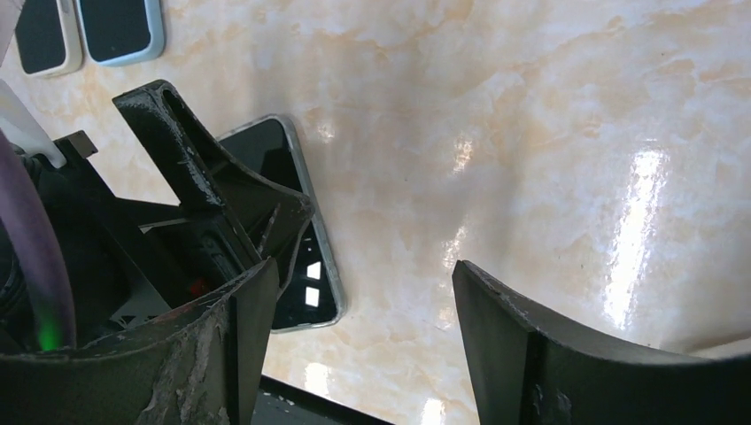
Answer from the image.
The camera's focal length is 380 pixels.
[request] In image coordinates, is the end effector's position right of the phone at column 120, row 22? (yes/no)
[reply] yes
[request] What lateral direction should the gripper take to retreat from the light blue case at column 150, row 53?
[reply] right
